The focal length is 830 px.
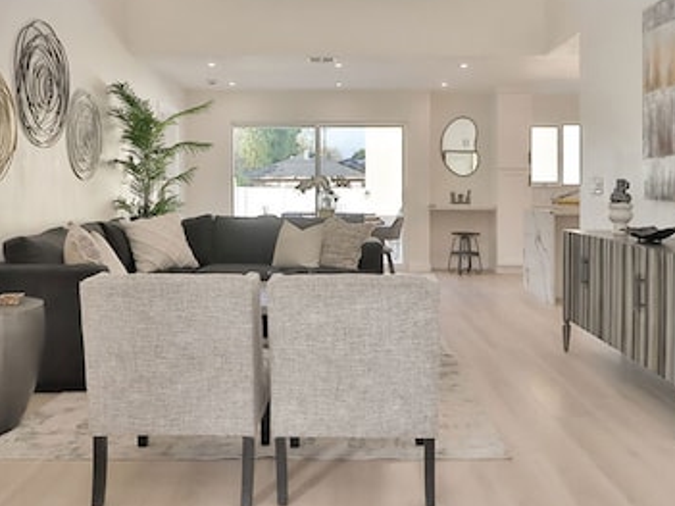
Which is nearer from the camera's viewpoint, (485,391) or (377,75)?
(485,391)

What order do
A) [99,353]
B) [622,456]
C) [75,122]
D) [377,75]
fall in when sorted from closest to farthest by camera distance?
[99,353] → [622,456] → [75,122] → [377,75]

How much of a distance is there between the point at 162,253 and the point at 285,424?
3887 mm

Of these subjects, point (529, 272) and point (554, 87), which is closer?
point (529, 272)

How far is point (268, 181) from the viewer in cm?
1152

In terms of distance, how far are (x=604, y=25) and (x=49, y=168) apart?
4240mm

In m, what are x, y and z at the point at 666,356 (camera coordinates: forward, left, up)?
(4.01, -1.52, -0.48)

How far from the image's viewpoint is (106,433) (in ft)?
9.61

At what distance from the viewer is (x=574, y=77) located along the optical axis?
387 inches

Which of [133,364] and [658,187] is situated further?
[658,187]

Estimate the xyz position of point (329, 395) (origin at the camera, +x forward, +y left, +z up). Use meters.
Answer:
(2.95, 0.03, -0.50)

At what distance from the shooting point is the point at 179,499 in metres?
3.09

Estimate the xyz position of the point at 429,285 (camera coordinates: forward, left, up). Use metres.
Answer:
(2.92, -0.32, -0.11)

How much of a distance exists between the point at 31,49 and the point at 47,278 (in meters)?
1.96

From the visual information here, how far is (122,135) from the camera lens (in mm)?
8106

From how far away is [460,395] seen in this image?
4615 mm

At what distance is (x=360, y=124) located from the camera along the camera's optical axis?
11.4 m

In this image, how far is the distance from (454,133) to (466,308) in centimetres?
428

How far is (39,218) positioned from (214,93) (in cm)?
591

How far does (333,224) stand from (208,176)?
4.59 meters

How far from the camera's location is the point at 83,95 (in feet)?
22.5

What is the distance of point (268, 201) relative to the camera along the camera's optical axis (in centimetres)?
1157

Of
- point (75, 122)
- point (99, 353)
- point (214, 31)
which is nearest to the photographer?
point (99, 353)
